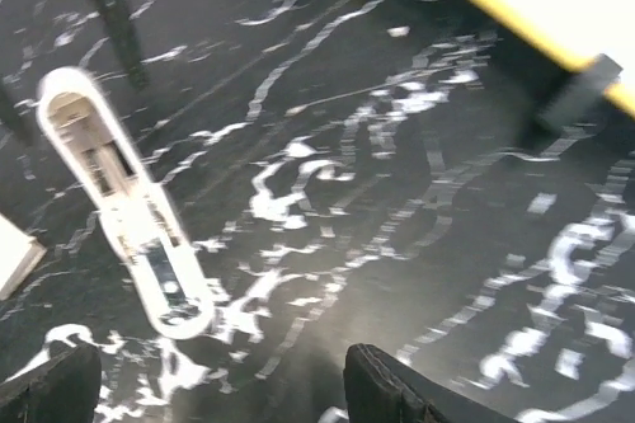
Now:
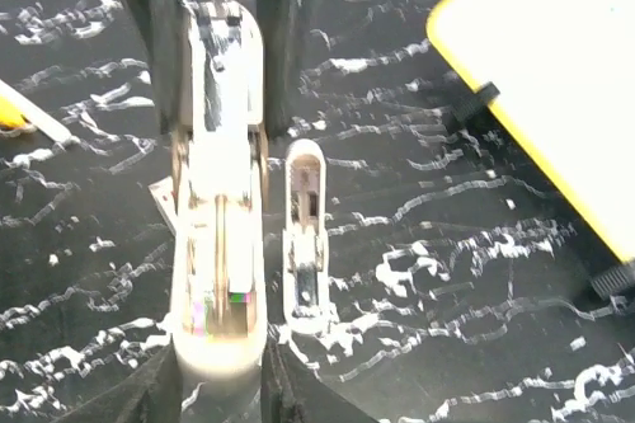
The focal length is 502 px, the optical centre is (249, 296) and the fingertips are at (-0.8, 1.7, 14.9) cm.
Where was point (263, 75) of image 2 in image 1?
out of view
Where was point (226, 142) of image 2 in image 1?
out of view
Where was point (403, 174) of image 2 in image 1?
[241, 45]
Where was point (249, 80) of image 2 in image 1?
out of view
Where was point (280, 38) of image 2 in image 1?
out of view
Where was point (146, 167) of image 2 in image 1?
out of view
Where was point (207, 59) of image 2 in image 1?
out of view
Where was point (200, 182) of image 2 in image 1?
out of view
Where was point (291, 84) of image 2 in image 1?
out of view
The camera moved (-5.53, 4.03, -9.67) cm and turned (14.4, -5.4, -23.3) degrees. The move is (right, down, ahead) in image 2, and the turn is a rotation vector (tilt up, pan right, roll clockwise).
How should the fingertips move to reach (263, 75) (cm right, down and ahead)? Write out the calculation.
In image 1: out of view, so can't triangulate
Depth ≈ 14.5 cm
Right of the camera = (x − centre x) × depth / focal length = (263 − 249) × 14.5 / 502 = 0.4 cm
Down from the camera = (y − centre y) × depth / focal length = (75 − 296) × 14.5 / 502 = -6.4 cm
Offset = (right, down, depth) − fingertips = (0.4, -6.4, 14.5) − (-0.8, 1.7, 14.9) = (1.2, -8.1, -0.4) cm
Between the fingers? no
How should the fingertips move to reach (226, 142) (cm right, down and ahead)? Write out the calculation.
In image 1: out of view, so can't triangulate
Depth ≈ 14.2 cm
Right of the camera = (x − centre x) × depth / focal length = (226 − 249) × 14.2 / 502 = -0.7 cm
Down from the camera = (y − centre y) × depth / focal length = (142 − 296) × 14.2 / 502 = -4.4 cm
Offset = (right, down, depth) − fingertips = (-0.7, -4.4, 14.2) − (-0.8, 1.7, 14.9) = (0.1, -6.1, -0.7) cm
Between the fingers? no
